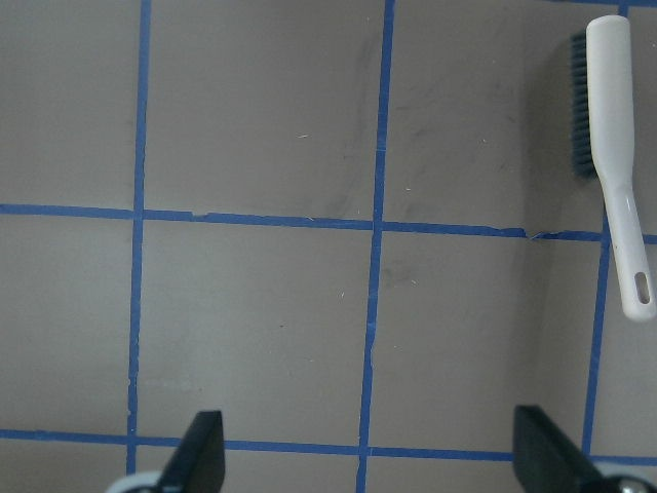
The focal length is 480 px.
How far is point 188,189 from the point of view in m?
0.48

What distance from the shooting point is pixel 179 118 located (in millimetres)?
479

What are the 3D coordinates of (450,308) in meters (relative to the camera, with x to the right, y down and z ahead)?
(0.125, 0.063, 0.494)

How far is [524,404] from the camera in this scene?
1.646ft

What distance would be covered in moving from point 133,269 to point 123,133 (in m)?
0.14

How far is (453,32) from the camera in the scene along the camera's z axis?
475 mm

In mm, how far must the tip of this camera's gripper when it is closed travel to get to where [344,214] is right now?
340

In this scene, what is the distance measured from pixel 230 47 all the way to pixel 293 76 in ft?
0.22

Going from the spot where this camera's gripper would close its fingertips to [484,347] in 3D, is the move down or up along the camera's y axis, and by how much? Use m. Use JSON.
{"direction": "down", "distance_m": 0.046}

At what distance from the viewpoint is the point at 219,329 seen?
1.621 ft

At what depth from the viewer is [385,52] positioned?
476 millimetres

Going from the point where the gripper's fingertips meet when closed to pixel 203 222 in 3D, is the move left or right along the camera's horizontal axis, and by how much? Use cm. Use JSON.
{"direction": "left", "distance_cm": 14.1}

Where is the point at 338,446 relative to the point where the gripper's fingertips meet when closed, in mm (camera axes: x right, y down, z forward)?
(-3, 152, 343)

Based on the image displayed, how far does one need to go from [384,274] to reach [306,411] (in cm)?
16.5

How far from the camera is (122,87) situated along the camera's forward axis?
1.564 feet

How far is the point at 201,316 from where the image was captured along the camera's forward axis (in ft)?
1.62

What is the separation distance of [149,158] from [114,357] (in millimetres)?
209

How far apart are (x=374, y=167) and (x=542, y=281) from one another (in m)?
0.21

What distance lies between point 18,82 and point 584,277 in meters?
0.61

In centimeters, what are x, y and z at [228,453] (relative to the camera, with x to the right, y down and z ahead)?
(-10.7, 21.7, 50.3)

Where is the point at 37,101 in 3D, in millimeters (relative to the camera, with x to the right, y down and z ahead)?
(-294, -148, 477)

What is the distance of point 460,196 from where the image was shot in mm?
487
